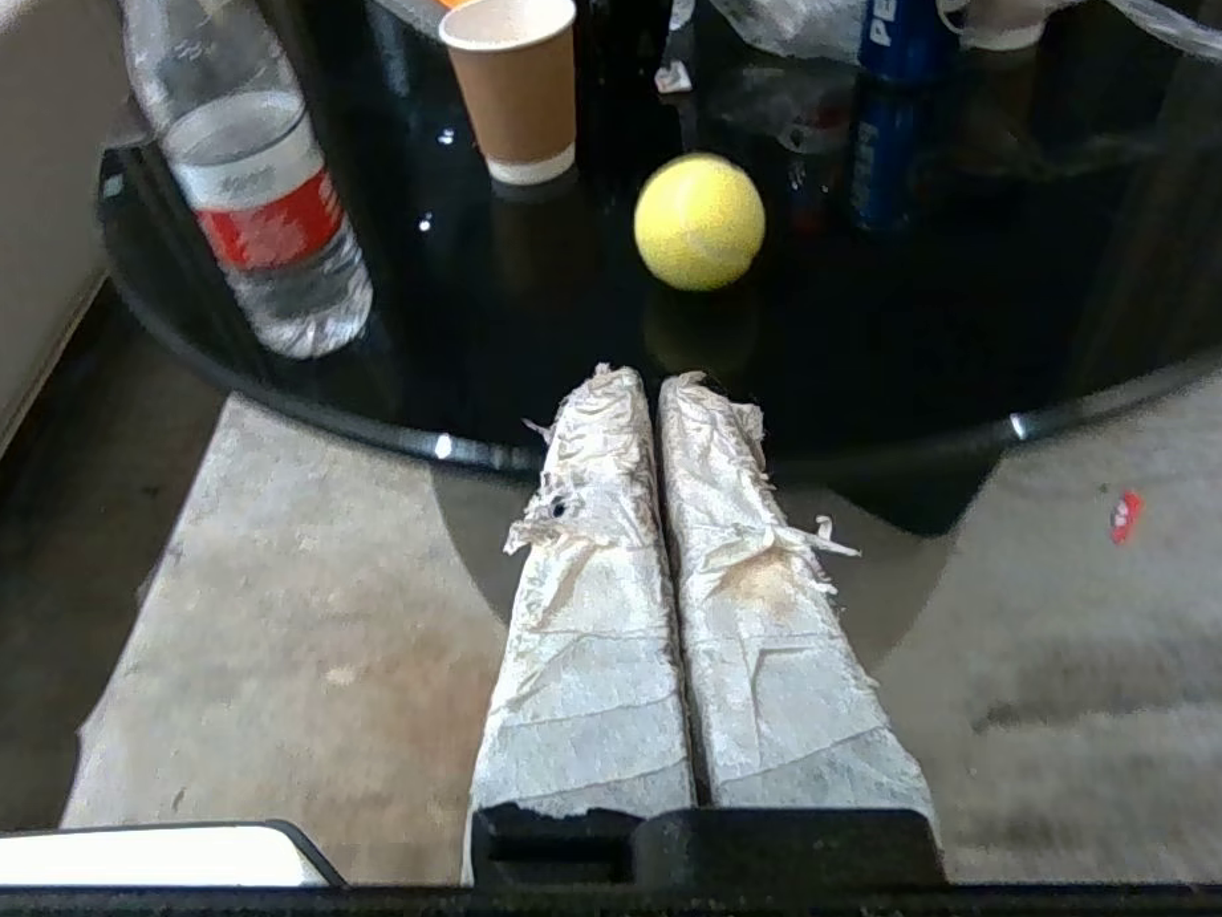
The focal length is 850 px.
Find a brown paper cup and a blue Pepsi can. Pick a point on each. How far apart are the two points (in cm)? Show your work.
Brown paper cup: at (516, 85), depth ≈ 49.4 cm
Blue Pepsi can: at (900, 25), depth ≈ 54.3 cm
Gap across the image ≈ 25.1 cm
Depth gap = 54.3 − 49.4 = 4.9 cm
Straight-line distance = √(gap across the image² + depth gap²) = √(25.1² + 4.9²) = 25.6 cm
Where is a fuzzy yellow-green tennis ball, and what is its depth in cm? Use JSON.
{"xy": [699, 223], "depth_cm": 41.4}
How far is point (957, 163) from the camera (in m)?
0.506
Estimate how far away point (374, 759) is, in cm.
75.8
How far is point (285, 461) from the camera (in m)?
1.015
